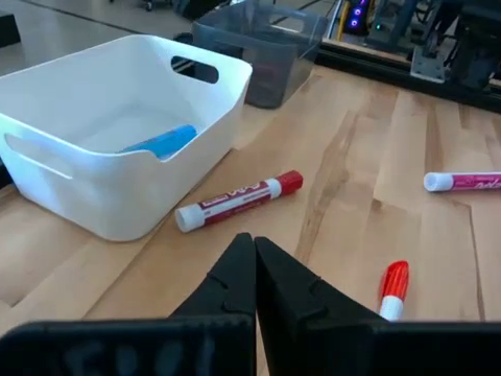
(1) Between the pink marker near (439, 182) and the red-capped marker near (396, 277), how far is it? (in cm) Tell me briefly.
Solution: Estimated: 14.0cm.
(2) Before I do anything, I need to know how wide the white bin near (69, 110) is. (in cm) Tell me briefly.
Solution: Close to 19.4cm.
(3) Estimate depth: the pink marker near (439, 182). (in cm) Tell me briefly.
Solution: Roughly 31.8cm from the viewpoint.
